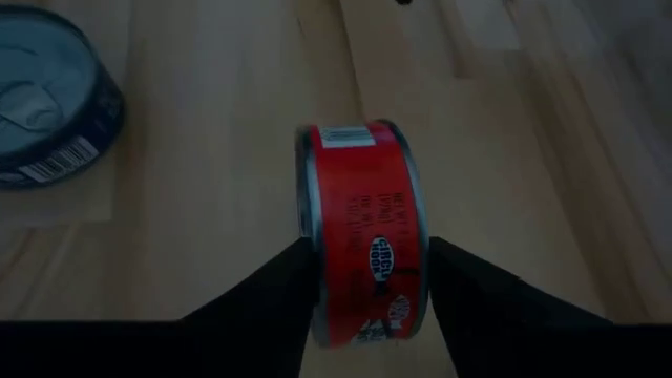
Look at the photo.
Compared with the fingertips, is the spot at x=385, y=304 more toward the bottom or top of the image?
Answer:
bottom
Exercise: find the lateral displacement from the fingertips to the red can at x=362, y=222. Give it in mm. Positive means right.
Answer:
-4
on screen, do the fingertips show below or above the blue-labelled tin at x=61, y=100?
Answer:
below
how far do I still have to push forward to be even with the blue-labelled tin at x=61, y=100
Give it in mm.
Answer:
60
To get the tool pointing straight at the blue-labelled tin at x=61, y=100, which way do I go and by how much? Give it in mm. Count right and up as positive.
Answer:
-135, 41
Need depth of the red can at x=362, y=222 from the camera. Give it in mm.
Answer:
90
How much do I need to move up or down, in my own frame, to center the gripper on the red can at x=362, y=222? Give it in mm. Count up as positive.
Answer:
16
